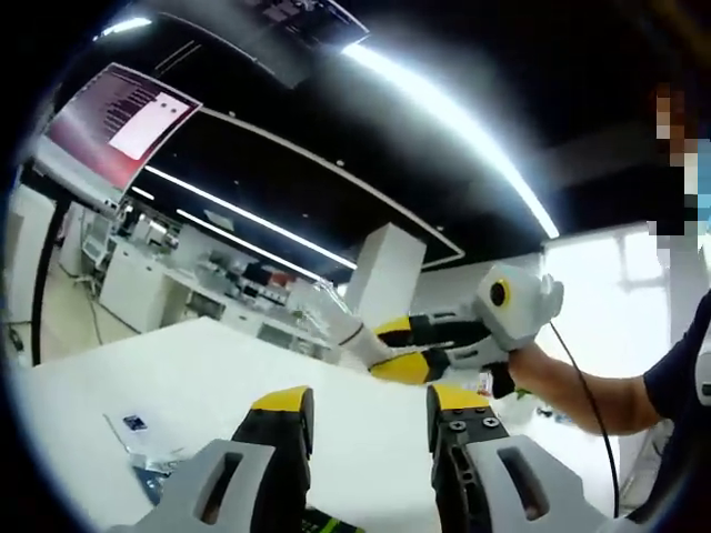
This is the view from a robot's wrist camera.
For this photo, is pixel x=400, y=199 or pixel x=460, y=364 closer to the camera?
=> pixel x=460, y=364
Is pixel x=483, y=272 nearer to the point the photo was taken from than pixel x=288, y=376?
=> no
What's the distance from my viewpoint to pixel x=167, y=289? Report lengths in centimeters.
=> 187
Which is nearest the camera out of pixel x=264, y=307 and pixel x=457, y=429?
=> pixel x=457, y=429
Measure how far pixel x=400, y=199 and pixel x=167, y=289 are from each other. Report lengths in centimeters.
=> 298
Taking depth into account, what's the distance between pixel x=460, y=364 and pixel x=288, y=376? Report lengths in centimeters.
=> 50
